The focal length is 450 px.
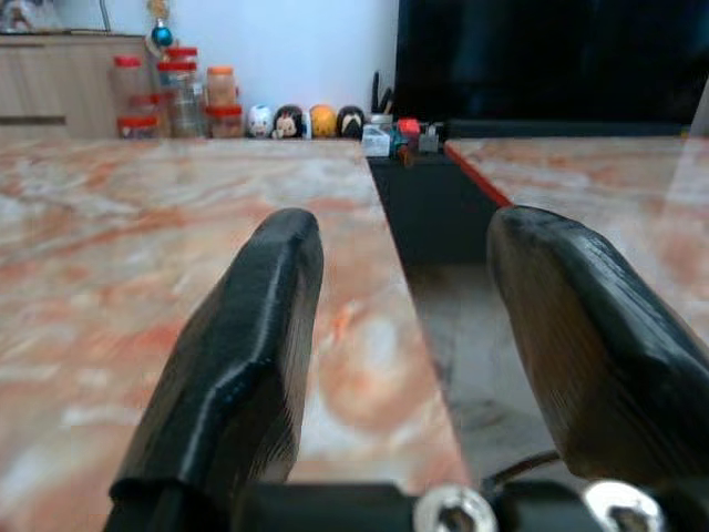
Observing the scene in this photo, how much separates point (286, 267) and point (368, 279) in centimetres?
27.4

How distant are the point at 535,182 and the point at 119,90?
3.321 feet

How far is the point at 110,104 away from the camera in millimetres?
1062

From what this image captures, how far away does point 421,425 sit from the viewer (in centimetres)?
21.4

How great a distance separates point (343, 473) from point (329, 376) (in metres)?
0.062

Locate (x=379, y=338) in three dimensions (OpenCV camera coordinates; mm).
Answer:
(15, 48, 274)

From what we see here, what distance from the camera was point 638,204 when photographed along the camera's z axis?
1.630 feet

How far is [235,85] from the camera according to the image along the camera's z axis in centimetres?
139.4

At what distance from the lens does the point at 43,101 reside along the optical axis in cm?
101.1

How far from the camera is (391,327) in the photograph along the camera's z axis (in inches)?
11.16

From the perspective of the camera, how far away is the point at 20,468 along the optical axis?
0.192 metres

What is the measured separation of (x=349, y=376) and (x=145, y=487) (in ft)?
0.615

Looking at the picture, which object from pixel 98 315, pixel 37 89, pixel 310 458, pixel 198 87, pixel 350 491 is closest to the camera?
pixel 350 491

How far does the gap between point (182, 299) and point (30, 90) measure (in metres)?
0.996

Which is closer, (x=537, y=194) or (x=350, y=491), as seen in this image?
(x=350, y=491)

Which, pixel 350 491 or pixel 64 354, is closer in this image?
pixel 350 491

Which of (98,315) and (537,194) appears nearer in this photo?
(98,315)

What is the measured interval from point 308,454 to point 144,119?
1.222 metres

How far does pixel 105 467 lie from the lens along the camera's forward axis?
0.627 ft

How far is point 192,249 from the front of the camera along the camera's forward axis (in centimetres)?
39.5

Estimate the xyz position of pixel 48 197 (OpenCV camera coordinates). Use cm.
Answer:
(-36.8, -7.4, 53.7)

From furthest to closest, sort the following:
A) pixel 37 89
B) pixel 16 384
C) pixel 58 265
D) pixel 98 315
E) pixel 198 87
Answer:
pixel 198 87 > pixel 37 89 > pixel 58 265 > pixel 98 315 > pixel 16 384

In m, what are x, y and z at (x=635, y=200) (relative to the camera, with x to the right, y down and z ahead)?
(0.323, -0.069, 0.514)
